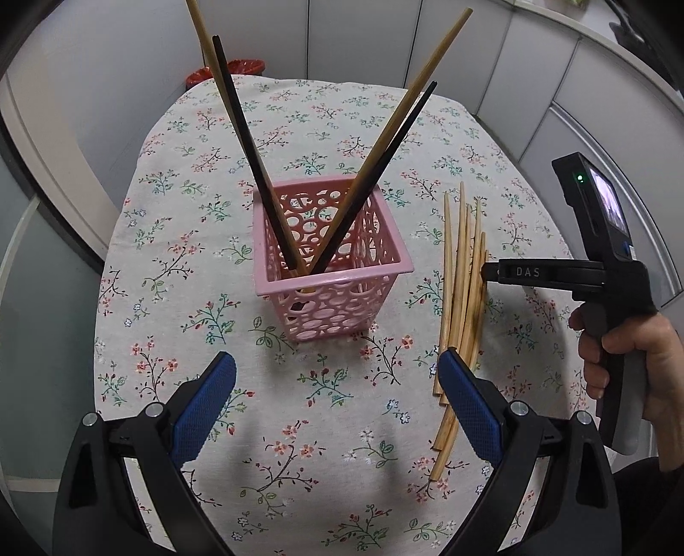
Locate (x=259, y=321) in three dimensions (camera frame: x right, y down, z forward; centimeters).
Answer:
(-6.6, 3.3, 21.4)

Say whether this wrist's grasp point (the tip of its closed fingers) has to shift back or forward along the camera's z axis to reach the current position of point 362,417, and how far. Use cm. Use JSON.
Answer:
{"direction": "forward", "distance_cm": 5.2}

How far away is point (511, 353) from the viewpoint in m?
0.210

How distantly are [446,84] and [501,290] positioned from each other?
1096mm

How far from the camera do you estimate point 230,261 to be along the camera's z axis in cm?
24.0

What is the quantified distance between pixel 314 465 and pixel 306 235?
0.176 meters

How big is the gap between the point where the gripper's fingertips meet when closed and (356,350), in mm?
82

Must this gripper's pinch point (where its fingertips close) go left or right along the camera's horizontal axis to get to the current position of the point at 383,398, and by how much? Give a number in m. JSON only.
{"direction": "right", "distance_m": 0.037}

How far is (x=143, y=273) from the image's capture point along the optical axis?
22.3 centimetres

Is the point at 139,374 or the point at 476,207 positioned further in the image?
the point at 476,207

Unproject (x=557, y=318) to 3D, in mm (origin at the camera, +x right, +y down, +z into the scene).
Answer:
(261, 43, 229)

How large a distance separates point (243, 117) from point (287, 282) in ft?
0.286

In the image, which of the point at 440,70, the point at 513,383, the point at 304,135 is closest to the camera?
the point at 513,383

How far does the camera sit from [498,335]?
219mm

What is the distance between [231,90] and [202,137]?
12.25 inches

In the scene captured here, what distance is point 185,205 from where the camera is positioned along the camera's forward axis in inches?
10.44

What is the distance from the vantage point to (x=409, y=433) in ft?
0.580

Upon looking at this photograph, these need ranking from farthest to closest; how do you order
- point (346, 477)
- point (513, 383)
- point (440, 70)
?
1. point (440, 70)
2. point (513, 383)
3. point (346, 477)

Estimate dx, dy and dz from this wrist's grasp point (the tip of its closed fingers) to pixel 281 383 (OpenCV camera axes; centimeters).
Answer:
(-4.3, 4.3, 6.1)

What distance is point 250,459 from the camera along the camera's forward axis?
0.521ft

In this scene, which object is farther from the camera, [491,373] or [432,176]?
[432,176]

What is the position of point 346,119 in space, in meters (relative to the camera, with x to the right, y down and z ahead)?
(0.014, -0.264, 0.368)

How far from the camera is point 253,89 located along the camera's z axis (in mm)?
388

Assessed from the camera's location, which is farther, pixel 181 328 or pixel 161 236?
pixel 161 236

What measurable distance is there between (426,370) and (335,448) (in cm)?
9.7

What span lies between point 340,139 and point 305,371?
31.2 cm

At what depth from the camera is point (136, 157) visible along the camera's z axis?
422 millimetres
